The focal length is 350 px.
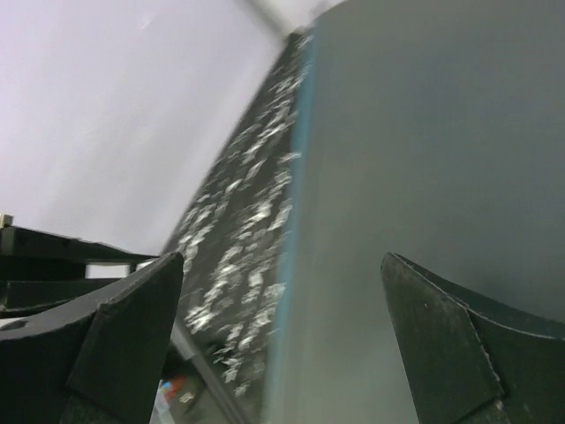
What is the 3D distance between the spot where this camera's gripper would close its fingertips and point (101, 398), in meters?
0.083

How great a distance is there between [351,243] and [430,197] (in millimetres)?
57

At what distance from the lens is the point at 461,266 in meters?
0.179

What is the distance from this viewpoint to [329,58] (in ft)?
0.981

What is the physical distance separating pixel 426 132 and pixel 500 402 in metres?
0.178

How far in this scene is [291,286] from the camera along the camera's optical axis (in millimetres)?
248

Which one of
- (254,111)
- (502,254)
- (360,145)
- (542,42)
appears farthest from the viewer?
(254,111)

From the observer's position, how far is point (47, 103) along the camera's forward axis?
65.2 centimetres

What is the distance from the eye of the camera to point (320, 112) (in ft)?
0.937

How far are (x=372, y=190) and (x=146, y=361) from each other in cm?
17.0

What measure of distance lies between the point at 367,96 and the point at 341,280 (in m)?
0.138

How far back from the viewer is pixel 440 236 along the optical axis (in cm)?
19.2

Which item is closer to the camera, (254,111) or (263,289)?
(263,289)

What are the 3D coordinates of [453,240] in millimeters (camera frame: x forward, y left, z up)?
(187, -91, -13)

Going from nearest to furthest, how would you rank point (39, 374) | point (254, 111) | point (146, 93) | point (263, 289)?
point (39, 374), point (263, 289), point (146, 93), point (254, 111)

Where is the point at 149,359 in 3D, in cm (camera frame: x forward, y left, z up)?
(11.2, 4.5, -4.7)

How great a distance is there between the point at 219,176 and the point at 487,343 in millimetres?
808

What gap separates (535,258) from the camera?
0.526 ft

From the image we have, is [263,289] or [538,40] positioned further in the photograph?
[263,289]

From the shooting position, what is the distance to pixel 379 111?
24.7 centimetres

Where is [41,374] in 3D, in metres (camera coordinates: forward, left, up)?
(0.063, 0.045, -0.029)

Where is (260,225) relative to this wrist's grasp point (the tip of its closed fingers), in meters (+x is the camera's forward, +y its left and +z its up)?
(0.562, 0.050, -0.001)

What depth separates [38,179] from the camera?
2.297 ft

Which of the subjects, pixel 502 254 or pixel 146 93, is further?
pixel 146 93

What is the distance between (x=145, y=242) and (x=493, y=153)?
88.0cm

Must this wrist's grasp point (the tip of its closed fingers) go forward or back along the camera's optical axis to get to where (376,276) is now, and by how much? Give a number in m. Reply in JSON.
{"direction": "forward", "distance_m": 0.060}

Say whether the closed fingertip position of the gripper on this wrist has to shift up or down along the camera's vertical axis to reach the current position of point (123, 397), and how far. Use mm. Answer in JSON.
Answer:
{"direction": "down", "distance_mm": 31}
